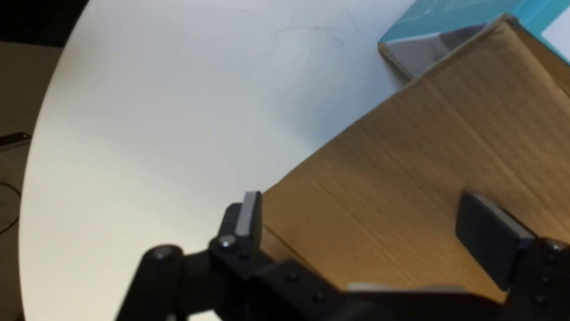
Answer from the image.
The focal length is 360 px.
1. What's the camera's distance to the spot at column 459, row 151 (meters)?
Around 0.143 m
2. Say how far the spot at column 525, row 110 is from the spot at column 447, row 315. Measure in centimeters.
Around 8.5 cm
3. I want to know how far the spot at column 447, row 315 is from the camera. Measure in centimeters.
Around 8.7 cm
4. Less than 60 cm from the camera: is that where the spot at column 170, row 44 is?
Yes
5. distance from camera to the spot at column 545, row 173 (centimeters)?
Around 13.8 cm
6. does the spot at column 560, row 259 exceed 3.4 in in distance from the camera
Yes
